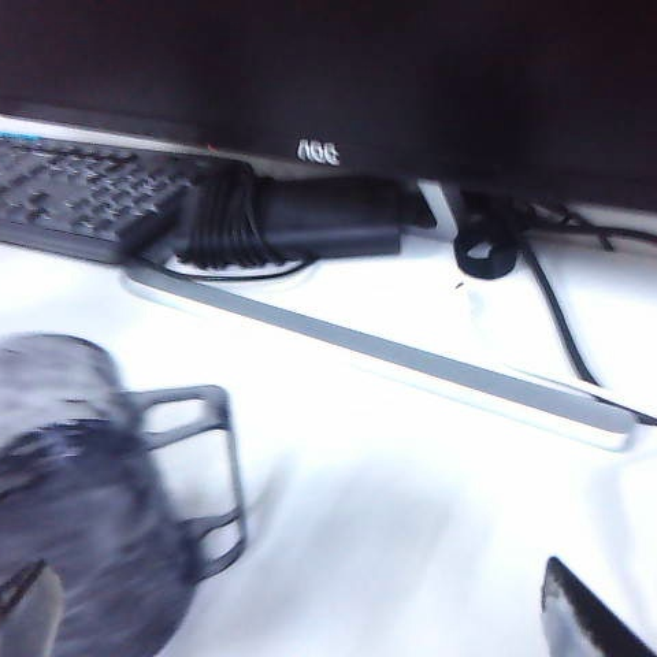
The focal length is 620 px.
Along the approach direction, how far must the gripper still advance to reach the monitor? [cm] No need to be exact.
The monitor: 18 cm.
Please report the left/right offset of the monitor from the gripper. [cm] No need to be exact.
For the monitor: 11 cm to the right.
On which side, left or right, of the fingers is the dark keyboard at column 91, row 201?
My answer: left.
How far forward of the tool tip is the dark keyboard, along the tool axis? [cm] No need to be exact.
About 36 cm.
